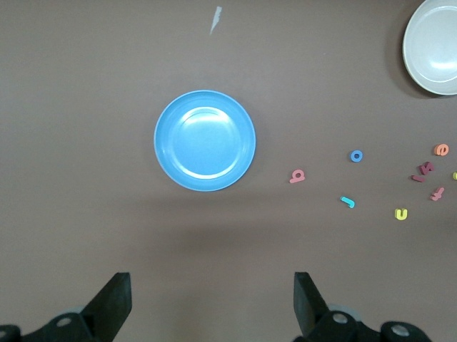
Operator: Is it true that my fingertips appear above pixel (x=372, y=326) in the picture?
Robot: yes
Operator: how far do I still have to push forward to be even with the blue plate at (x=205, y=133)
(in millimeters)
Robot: approximately 403 mm
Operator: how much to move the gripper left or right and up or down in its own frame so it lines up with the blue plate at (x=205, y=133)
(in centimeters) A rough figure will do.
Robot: left 4 cm, up 11 cm
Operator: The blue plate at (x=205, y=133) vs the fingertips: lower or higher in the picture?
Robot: higher
